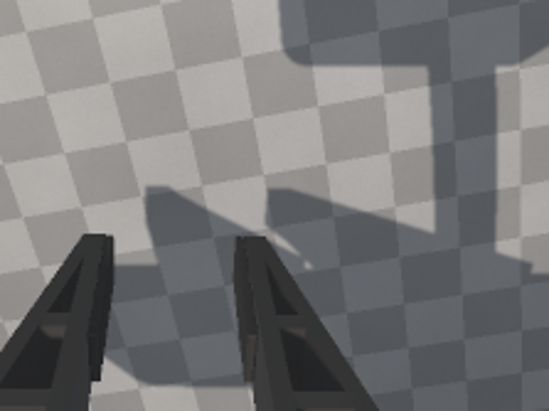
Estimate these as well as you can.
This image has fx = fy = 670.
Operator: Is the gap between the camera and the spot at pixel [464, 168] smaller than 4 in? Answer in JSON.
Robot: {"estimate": false}
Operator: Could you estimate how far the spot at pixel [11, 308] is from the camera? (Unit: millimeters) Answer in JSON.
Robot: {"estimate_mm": 185}
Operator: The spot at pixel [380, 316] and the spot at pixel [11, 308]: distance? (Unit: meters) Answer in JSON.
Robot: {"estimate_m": 0.103}
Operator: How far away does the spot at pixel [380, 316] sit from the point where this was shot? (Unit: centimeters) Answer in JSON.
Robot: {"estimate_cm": 19.9}
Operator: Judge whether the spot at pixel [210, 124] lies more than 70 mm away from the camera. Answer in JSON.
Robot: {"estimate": true}
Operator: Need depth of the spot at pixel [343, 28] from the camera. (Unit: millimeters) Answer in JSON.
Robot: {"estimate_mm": 154}
